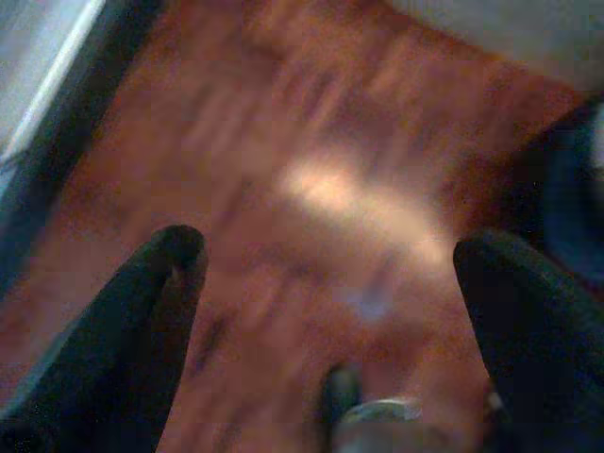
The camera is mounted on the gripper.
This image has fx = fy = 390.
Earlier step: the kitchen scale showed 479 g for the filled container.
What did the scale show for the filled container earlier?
479 g
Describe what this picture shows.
A blurry view shows two dark gripper fingers held apart over a reddish-brown, wood-like surface with a bright patch of light, with indistinct objects around the edges.
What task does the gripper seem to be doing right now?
Unclear; its jaws are open and empty
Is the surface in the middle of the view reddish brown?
Yes, it is.
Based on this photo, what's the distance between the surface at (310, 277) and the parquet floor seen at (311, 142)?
23.2 centimeters
